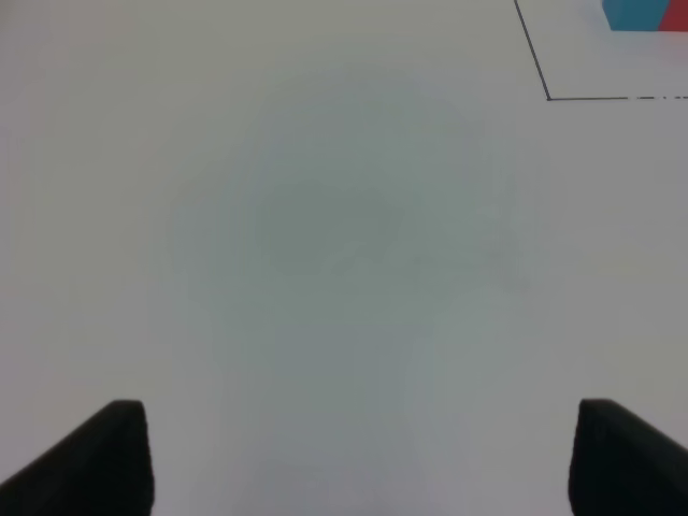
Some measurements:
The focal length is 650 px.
What distance separates the surface at (547, 378) from the surface at (389, 446)?
=> ~10.3 centimeters.
What distance separates the surface at (514, 284) from the surface at (92, 114)?
=> ~33.2 centimeters.
What distance separates the surface at (556, 258) from the surface at (119, 346)?
=> ~28.1 centimeters.
From where this photo was taken, how far away is the surface at (119, 346)?
=> ~38.3 centimeters.
What's the range from the camera to the surface at (556, 258)?
=> ~43.4 centimeters.
Where along the depth axis is the surface at (421, 364), counting from the camera?
=> ~38.4 centimeters.
From the camera, how far is the surface at (547, 378)?
=> ~38.2 centimeters.
